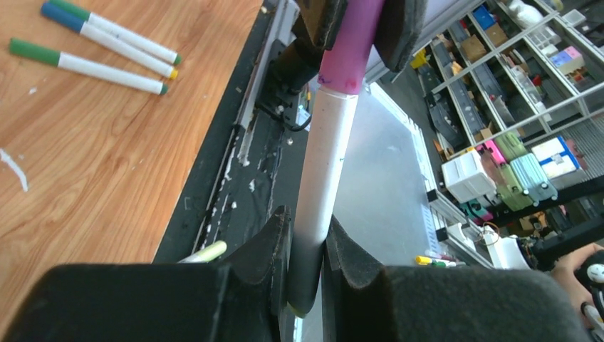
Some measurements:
Given the spot at 413,107 and the spot at 436,298, the farther one from the lens is the spot at 413,107.
Given the spot at 291,55 and the spot at 6,214, the farther one from the lens is the spot at 291,55.
Given the spot at 486,215 and the spot at 434,260, the farther one from the lens is the spot at 486,215.
The real-world distance between the spot at 201,110 and the spot at 434,260 is approximately 19.8 inches.
The depth of the spot at 201,110 is 14.1 inches.
